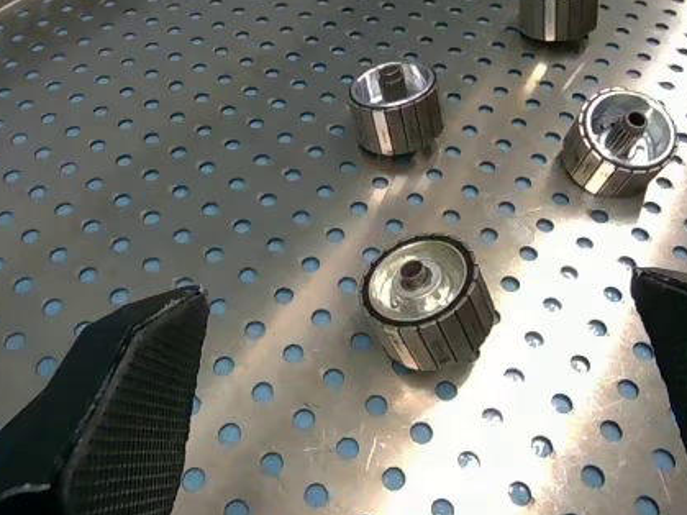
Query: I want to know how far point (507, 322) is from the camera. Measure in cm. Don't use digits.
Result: Twenty-two centimetres.
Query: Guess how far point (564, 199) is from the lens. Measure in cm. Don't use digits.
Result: Twenty-six centimetres.
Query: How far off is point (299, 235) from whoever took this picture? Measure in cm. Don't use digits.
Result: Twenty-five centimetres.
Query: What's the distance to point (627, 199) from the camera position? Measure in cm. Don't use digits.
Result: Twenty-five centimetres.
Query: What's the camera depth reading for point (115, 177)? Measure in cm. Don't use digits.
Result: Twenty-seven centimetres.
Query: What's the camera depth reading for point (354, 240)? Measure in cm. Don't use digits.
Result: Twenty-five centimetres.
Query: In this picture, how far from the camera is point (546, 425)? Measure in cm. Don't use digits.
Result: Twenty centimetres.
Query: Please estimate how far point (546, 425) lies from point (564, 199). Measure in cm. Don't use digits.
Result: Ten centimetres.
